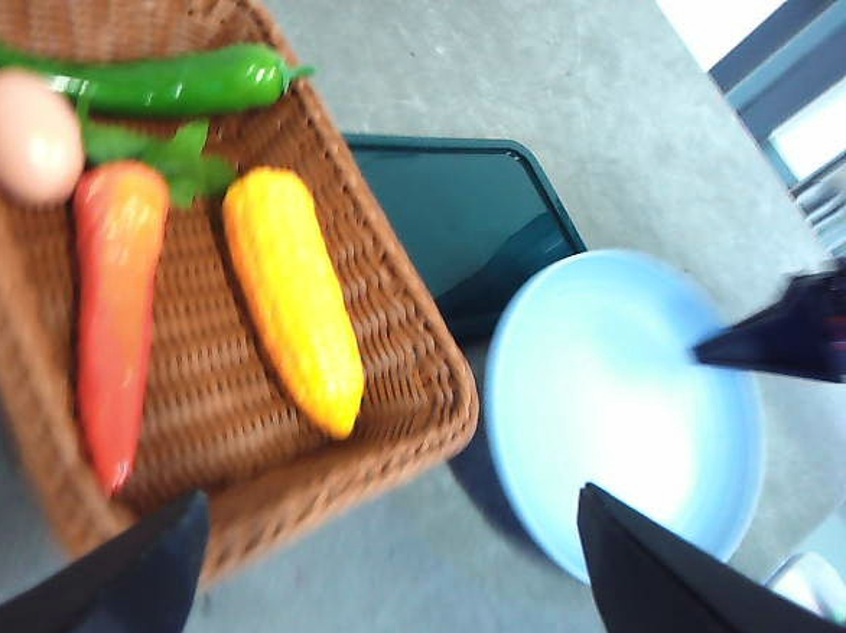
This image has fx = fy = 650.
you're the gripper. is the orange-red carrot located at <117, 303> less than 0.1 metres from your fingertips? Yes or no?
no
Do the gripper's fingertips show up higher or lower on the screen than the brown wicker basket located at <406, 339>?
lower
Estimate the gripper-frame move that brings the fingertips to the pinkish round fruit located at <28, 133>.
0.158 metres to the left, then 0.058 metres up, then 0.192 metres forward
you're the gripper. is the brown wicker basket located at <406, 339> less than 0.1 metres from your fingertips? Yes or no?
no
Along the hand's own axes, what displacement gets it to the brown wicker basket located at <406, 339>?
0.005 metres to the right, then 0.044 metres down, then 0.215 metres forward
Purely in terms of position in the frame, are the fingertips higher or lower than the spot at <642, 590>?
higher
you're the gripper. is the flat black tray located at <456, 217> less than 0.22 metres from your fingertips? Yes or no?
no
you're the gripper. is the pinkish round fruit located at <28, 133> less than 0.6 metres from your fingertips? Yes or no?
yes
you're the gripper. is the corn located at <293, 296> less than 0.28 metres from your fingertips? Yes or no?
yes
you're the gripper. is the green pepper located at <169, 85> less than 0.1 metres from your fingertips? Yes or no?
no
